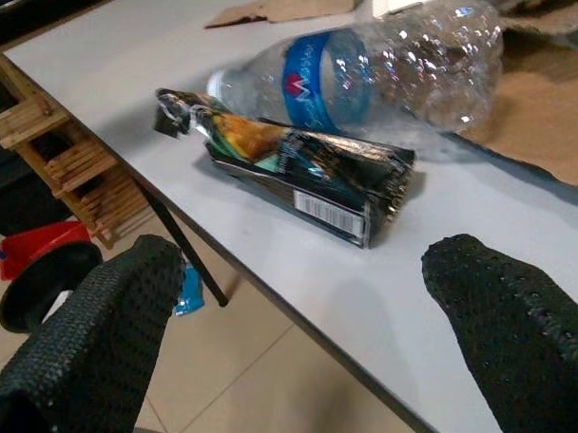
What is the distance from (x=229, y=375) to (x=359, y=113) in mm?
828

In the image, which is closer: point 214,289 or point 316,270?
point 316,270

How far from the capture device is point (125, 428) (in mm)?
69

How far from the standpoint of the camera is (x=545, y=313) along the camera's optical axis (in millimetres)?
63

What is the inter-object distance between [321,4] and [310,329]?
0.311m

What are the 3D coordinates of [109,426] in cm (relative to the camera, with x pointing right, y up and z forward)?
(-3.0, -3.5, 6.4)

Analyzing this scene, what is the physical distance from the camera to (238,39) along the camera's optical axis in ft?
1.163

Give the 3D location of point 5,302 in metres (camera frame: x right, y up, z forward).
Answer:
(-0.643, -0.195, 0.855)

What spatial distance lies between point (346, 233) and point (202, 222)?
0.077 metres

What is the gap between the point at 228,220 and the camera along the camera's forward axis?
191 millimetres

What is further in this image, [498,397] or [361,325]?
[361,325]

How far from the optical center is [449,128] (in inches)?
6.64

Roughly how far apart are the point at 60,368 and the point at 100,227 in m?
1.293

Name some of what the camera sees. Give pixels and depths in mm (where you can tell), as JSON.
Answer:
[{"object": "clear plastic bottle", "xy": [380, 62]}, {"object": "dark crumpled snack wrapper", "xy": [304, 171], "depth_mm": 159}]

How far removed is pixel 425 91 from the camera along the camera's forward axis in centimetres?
16.5

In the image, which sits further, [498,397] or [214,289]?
[214,289]

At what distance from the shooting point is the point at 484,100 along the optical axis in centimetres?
15.7

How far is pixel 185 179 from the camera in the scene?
225 millimetres
